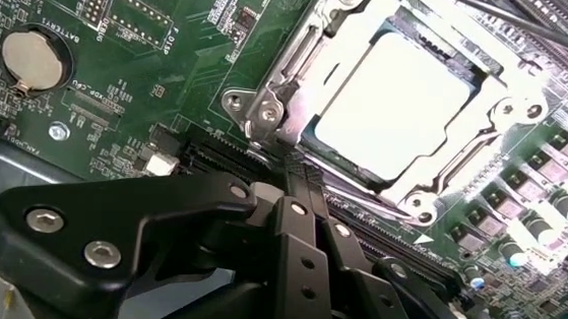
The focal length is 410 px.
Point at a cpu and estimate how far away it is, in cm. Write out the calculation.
Position in the image: (396, 100)
Edge pixels: (356, 163), (434, 58)
Apparent size = √((434 - 356)² + (163 - 58)²) = 131 px
Real size ≈ 4.3 cm
Distance from the camera = focal length · real size / apparent size = 410 · 4.3 / 131 = 13.5 cm
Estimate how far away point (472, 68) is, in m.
0.135
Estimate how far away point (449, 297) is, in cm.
18.5
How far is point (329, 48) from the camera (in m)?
0.130
